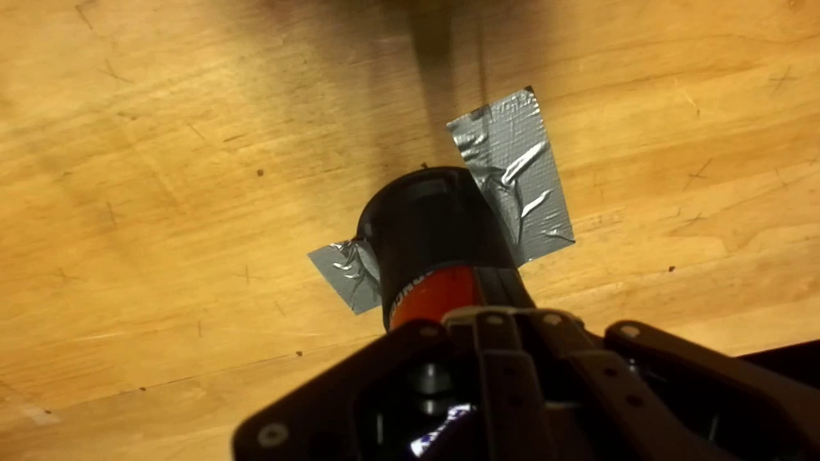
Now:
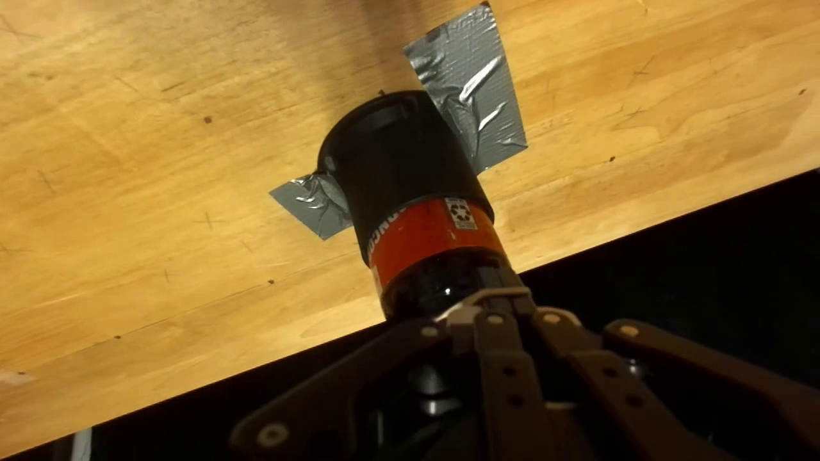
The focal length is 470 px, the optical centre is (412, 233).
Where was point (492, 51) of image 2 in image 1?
[535, 136]
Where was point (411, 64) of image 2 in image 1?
[454, 140]
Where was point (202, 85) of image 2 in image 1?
[259, 139]
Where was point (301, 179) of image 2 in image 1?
[339, 244]
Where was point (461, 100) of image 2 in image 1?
[504, 182]
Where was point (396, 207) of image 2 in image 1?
[423, 270]
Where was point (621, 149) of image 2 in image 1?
[682, 259]
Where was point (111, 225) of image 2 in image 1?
[158, 266]
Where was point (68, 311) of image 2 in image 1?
[103, 351]
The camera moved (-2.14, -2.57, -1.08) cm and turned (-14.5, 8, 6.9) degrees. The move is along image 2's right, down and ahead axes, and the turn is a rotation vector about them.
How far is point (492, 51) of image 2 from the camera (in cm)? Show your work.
In image 1: (535, 136)
Lens distortion: small
Corrected for the turn = (535, 136) rotated by (14.5, -8, -6.9) degrees = (454, -5)
Disparity in y = -5 - 51 = -56 px
Pixels from centre = -5 - 233 = -238 px
Depth = (focal length · move down - pixels from centre · move ahead) / disparity = (470 · (-2.57) - (-238) · (-1.08)) / (-56) = (-1207.9 - 257.04) / (-56) = -1464.94 / (-56) = 26.2 cm
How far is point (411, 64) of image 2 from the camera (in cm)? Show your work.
In image 1: (454, 140)
Lens distortion: small
Corrected for the turn = (454, 140) rotated by (14.5, -8, -6.9) degrees = (369, 6)
Disparity in y = 6 - 64 = -58 px
Pixels from centre = 6 - 233 = -227 px
Depth = (focal length · move down - pixels from centre · move ahead) / disparity = (470 · (-2.57) - (-227) · (-1.08)) / (-58) = (-1207.9 - 245.16) / (-58) = -1453.06 / (-58) = 25.1 cm
